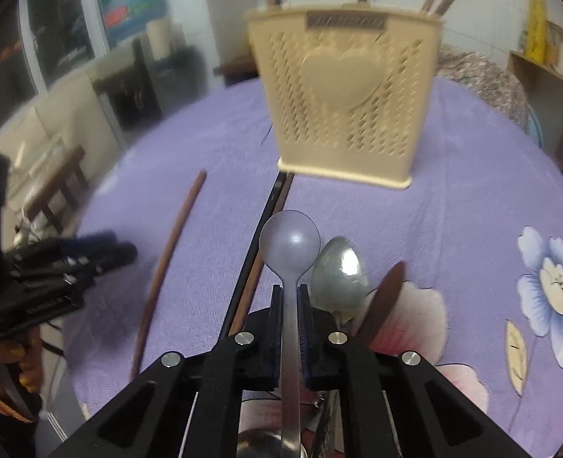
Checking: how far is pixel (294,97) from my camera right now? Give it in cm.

17.0

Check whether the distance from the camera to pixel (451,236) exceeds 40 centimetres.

Nope.

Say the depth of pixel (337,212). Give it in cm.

19.2

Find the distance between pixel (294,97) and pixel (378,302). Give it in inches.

6.4

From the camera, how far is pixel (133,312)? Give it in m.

0.158

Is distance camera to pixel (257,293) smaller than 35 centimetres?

Yep.

